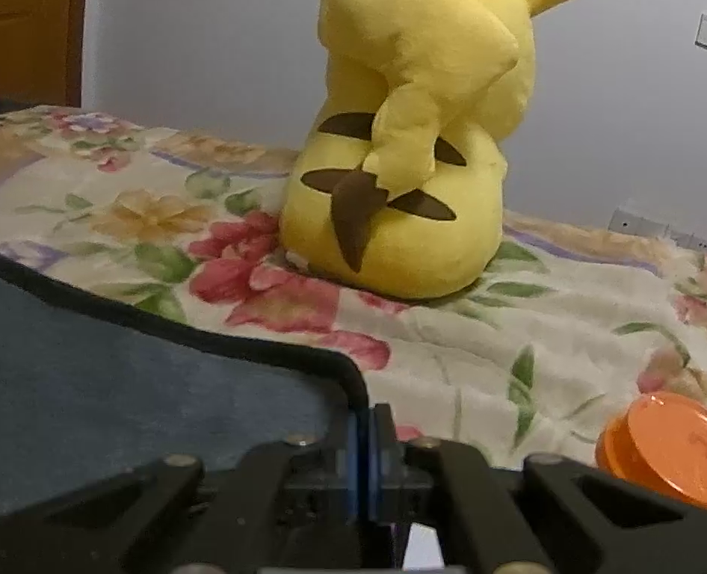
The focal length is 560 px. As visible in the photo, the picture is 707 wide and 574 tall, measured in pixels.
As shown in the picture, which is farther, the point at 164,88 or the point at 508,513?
the point at 164,88

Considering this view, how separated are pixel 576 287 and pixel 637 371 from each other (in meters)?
0.152

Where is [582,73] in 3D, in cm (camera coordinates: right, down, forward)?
(60.7, -57.0, 130.5)

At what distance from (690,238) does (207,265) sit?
4.658ft

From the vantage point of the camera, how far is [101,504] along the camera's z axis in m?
0.074

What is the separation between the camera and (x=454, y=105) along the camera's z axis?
0.461m

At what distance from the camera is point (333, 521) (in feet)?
0.310

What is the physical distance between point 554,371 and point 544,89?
1108 millimetres

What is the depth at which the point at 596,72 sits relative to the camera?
4.232ft

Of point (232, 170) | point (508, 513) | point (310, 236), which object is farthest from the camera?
point (232, 170)

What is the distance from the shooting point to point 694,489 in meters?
0.177

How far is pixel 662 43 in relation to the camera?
3.918 feet

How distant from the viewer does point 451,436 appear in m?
0.406

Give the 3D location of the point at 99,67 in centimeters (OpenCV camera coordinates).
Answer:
(-90.1, -77.4, 170.1)

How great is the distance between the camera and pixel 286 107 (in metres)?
1.594

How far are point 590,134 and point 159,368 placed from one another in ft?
4.791

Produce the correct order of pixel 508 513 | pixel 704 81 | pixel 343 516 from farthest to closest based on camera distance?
1. pixel 704 81
2. pixel 343 516
3. pixel 508 513

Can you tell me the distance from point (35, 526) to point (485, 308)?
0.536 meters

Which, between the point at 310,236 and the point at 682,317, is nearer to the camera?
the point at 310,236

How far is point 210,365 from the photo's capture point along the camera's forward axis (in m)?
0.178

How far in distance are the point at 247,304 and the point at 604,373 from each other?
0.355 meters

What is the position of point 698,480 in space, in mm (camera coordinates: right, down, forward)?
(139, 79, 182)

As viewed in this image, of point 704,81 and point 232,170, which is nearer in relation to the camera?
point 232,170
